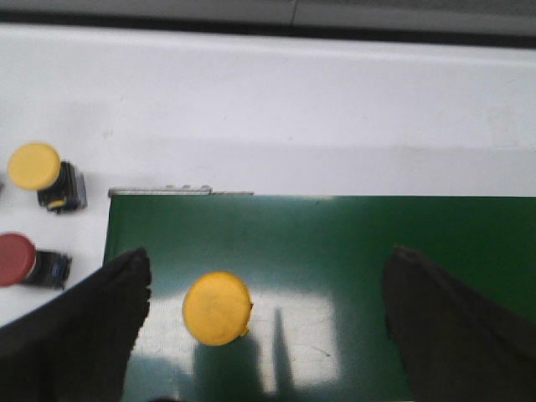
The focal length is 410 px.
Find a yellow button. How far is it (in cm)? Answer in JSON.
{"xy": [216, 308], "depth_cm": 20.0}
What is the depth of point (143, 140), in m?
0.40
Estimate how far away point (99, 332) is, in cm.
9.1
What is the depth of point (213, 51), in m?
0.44
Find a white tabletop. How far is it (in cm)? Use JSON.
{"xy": [335, 109], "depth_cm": 43.2}
